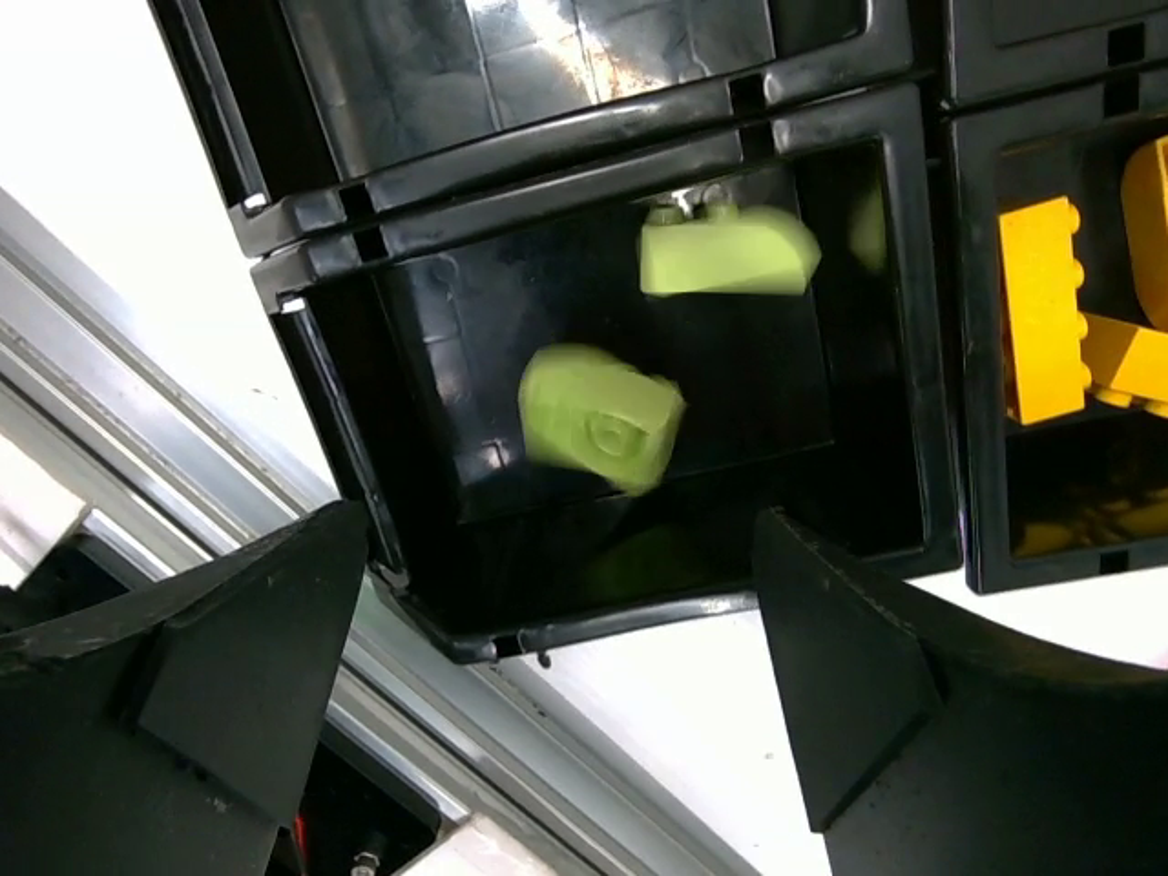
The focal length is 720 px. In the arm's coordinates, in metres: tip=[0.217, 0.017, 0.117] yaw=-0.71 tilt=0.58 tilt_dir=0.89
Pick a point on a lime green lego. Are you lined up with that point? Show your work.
Lime green lego: at (603, 418)
Going straight down, the gripper lands at: (571, 416)
Gap right in the image: about 0.011 m
Gap up in the image: about 0.000 m
Image right, in the arm's axes = (cos(yaw), sin(yaw)) = (cos(-0.71), sin(-0.71)) = (0.758, -0.652)
Image up, in the arm's axes = (-sin(yaw), cos(yaw)) = (0.652, 0.758)
Move = gap right * image right + gap up * image up = 0.011 * (0.758, -0.652) + 0.000 * (0.652, 0.758) = (0.008, -0.007) m
Target = tip + move = (0.217, 0.017) + (0.008, -0.007) = (0.225, 0.010) m
Distance to move = sqrt(0.008^2 + (-0.007)^2) = 0.011 m
Lined up (within 0.02 m)? 0.011 < 0.02, so yes
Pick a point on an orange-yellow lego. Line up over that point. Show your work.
Orange-yellow lego: at (1044, 274)
Going straight down, the gripper lands at: (571, 416)
Gap right in the image: about 0.135 m
Gap up in the image: about 0.047 m
Image right, in the arm's axes = (cos(yaw), sin(yaw)) = (cos(-0.71), sin(-0.71)) = (0.758, -0.652)
Image up, in the arm's axes = (-sin(yaw), cos(yaw)) = (0.652, 0.758)
Move = gap right * image right + gap up * image up = 0.135 * (0.758, -0.652) + 0.047 * (0.652, 0.758) = (0.133, -0.052) m
Target = tip + move = (0.217, 0.017) + (0.133, -0.052) = (0.350, -0.035) m
Distance to move = sqrt(0.133^2 + (-0.052)^2) = 0.143 m
Lined up before the move (within 0.02 m)? 0.143 >= 0.02, so no
